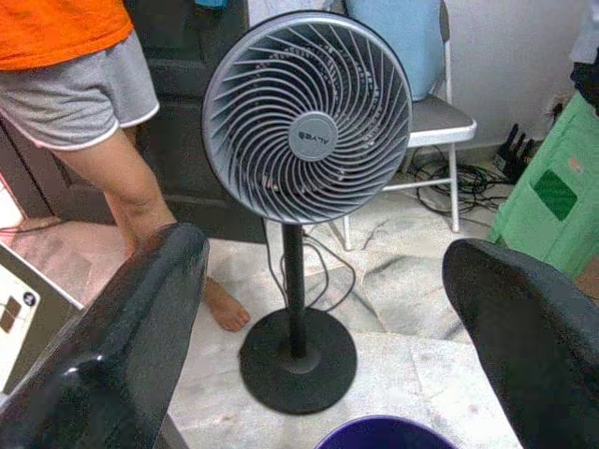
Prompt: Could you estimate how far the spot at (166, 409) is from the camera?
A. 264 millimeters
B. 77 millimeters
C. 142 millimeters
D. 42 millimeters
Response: B

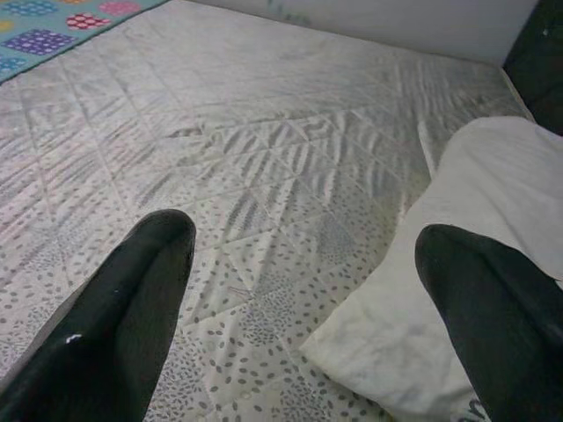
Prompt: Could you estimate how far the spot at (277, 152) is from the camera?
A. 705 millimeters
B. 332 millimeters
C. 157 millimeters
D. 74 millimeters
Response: A

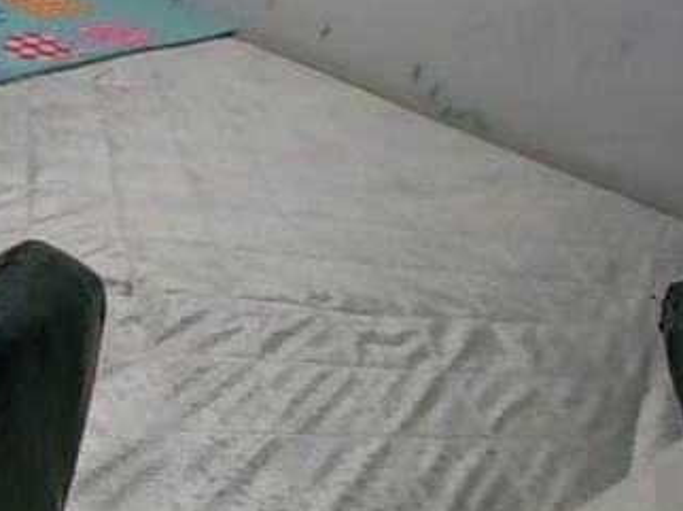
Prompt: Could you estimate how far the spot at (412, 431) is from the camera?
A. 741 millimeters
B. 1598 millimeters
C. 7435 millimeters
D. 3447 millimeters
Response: A

